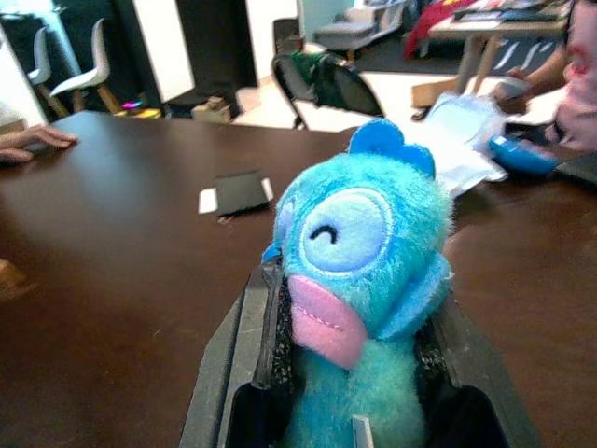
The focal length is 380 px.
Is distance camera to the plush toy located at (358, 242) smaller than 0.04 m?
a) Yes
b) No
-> b
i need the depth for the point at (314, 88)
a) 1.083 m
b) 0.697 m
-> a
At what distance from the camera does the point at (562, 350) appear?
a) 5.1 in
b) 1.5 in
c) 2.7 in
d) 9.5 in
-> d
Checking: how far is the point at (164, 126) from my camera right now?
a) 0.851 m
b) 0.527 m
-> a
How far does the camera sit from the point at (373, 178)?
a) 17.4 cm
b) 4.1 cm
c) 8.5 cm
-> c
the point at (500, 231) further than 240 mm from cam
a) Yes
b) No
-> a
